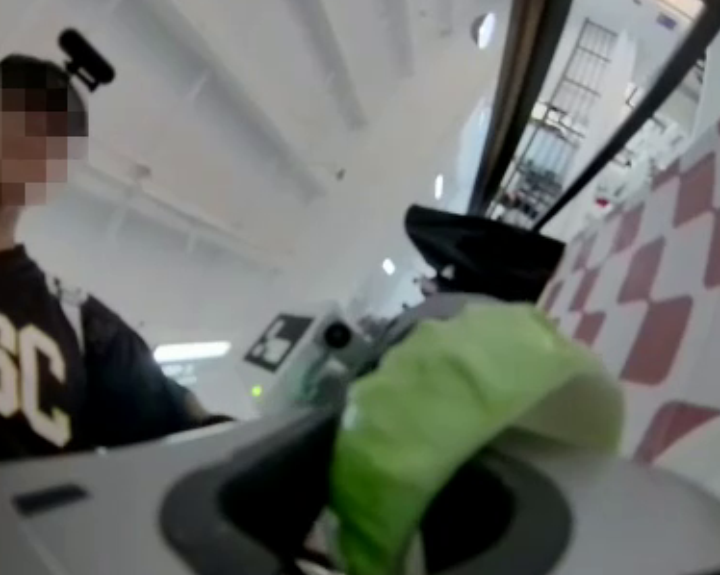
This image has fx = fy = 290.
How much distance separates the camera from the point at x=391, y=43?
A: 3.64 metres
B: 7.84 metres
A
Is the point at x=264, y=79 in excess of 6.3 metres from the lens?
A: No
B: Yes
A
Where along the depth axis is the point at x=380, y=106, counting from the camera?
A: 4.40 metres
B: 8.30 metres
A
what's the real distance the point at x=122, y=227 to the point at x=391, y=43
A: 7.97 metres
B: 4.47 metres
B
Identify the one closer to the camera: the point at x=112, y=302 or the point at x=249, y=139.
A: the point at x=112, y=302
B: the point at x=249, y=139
A
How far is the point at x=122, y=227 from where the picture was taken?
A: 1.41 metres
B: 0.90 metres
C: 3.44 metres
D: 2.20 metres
D
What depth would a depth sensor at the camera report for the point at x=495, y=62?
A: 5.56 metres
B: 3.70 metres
B
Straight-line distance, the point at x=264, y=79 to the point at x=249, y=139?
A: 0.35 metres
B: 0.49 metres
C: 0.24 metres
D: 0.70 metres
D
